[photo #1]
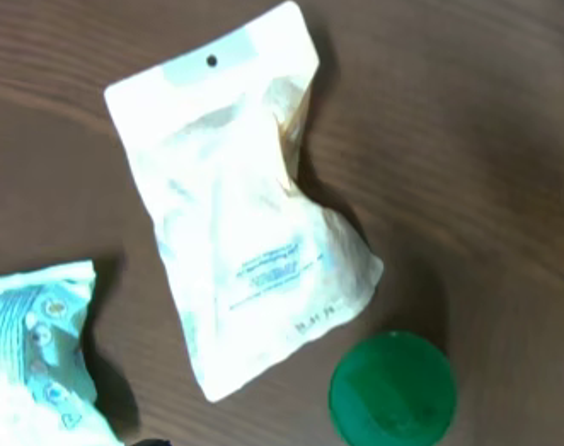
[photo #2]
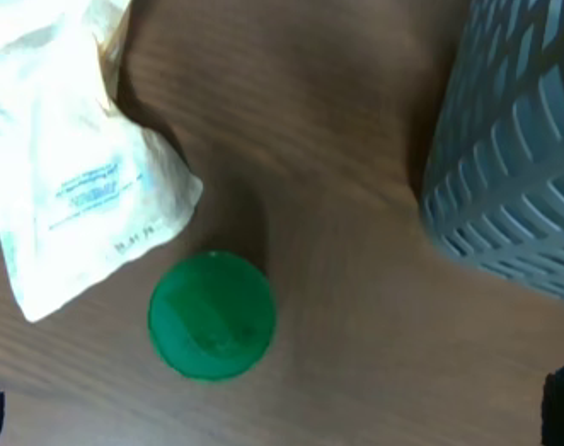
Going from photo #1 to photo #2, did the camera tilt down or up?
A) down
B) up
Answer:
A
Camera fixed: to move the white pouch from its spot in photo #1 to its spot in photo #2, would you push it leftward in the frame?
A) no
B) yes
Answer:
B
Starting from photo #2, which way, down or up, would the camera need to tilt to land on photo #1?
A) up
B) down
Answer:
A
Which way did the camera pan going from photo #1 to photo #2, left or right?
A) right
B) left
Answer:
A
